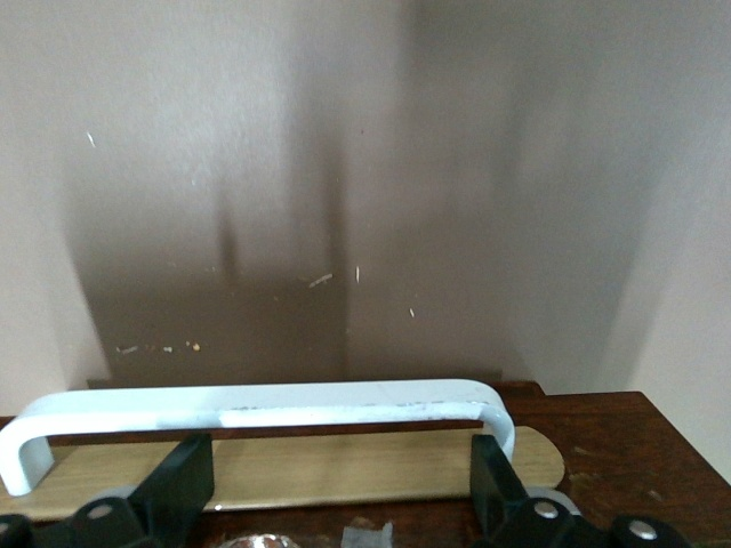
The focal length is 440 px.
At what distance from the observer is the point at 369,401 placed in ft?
0.508

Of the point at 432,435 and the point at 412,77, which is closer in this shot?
the point at 432,435

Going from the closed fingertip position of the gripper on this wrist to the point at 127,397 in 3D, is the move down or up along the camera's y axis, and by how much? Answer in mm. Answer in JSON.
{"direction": "up", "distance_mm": 21}

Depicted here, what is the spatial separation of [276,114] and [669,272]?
274 mm

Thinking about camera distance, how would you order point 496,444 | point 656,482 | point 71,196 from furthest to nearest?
point 71,196 → point 656,482 → point 496,444

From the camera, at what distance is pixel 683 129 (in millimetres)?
255

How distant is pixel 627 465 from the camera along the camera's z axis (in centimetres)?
19.8

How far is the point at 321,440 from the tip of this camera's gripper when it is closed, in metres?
0.027

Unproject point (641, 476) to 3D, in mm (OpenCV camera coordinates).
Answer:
(119, 87, 192)

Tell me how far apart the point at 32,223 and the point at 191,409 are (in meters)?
0.189

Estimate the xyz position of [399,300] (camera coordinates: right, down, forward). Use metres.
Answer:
(0.020, 0.014, 0.294)

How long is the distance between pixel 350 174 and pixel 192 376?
0.180 metres

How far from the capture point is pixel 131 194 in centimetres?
25.1

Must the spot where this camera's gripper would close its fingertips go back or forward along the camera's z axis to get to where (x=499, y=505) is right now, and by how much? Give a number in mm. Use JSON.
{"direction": "back", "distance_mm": 51}

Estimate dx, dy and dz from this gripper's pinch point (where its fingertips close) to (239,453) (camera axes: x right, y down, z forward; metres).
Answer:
(-0.043, 0.009, 0.016)

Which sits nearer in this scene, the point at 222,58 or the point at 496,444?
the point at 496,444

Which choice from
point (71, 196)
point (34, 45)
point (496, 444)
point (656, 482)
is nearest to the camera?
point (496, 444)

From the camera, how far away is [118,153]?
0.240m

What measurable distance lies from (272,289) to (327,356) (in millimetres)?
64

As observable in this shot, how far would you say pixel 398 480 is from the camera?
170 millimetres

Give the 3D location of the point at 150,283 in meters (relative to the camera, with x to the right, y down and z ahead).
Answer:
(-0.137, 0.003, 0.276)

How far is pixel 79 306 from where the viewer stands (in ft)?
0.919

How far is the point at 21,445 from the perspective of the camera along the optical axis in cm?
15.1

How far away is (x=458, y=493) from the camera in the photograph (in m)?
0.166

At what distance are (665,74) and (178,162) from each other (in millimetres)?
272

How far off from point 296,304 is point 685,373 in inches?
11.93

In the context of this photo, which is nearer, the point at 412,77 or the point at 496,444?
the point at 496,444
